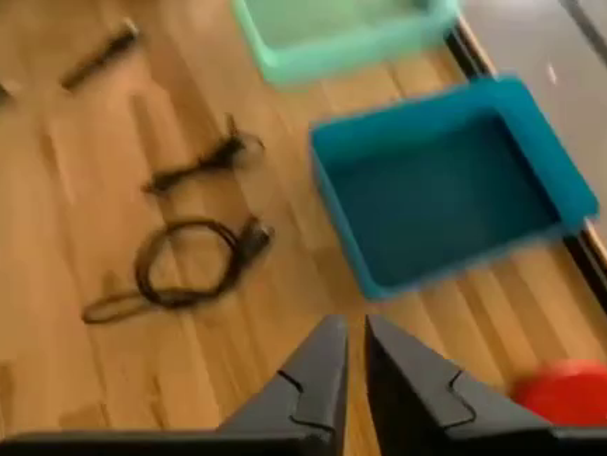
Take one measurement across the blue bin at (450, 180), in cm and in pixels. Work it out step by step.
Physical size ≈ 18.8 cm
Opposite edges: (424, 98), (481, 261)
Size in pixels = sqrt((481 - 424)^2 + (261 - 98)^2) = 173 px
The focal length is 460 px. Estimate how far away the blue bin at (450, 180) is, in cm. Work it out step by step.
Depth = focal length * physical size / size in pixels = 460 * 18.8 / 173 = 50.0 cm
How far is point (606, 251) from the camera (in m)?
0.498
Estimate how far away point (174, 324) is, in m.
0.438
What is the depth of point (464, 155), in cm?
53.8
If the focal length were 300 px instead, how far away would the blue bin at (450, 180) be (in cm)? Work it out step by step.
Depth = focal length * physical size / size in pixels = 300 * 18.8 / 173 = 32.6 cm
